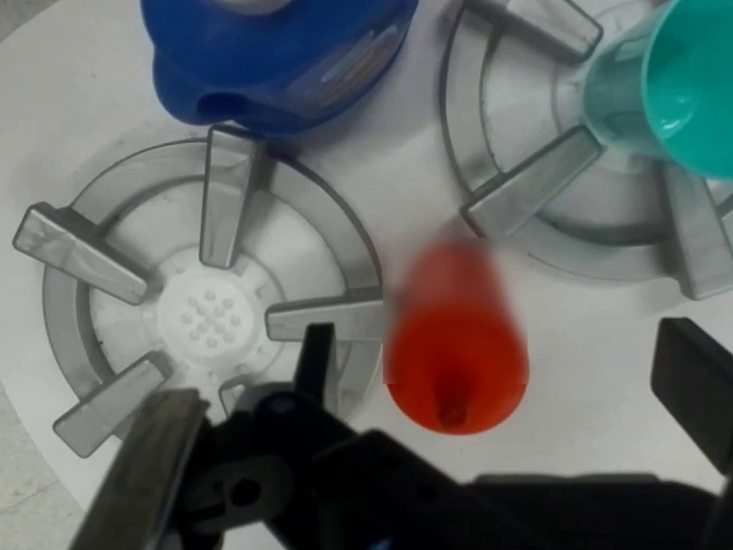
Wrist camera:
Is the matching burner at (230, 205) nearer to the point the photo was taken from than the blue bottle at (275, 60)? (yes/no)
No
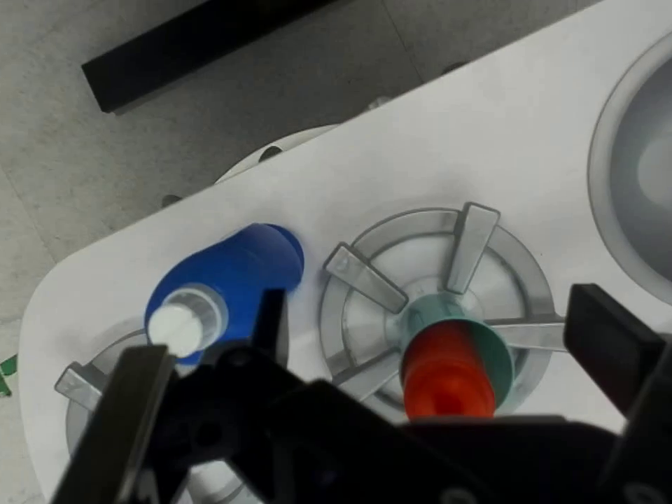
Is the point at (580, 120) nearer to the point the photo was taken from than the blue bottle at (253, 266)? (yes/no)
No
